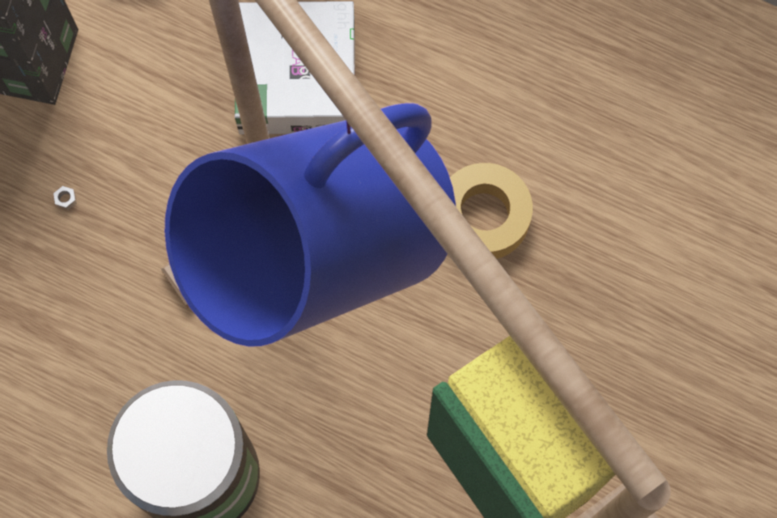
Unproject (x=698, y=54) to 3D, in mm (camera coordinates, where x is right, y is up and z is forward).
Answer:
(210, 139, 936)

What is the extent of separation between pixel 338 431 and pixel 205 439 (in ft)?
0.432

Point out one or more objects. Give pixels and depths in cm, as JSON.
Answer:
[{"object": "mug", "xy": [334, 214], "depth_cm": 56.1}, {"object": "can", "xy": [183, 453], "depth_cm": 74.6}]

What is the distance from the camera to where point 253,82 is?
2.253ft

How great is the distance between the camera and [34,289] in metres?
0.889

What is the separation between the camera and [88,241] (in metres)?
0.898

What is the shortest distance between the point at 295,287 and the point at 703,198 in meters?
0.371

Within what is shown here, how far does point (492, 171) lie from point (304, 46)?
1.296 feet

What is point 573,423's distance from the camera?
483 mm

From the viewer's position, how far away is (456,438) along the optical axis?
0.503 meters

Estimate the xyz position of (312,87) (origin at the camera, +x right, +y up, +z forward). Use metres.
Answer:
(-0.050, 0.112, 0.898)

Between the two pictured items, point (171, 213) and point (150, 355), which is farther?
point (150, 355)

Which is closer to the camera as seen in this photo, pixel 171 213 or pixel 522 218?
pixel 171 213

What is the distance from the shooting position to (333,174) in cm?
57.1

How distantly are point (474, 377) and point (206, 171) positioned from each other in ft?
0.551

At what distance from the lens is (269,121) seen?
0.899 meters

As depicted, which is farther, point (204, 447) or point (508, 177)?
point (508, 177)

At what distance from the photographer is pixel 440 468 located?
2.800ft
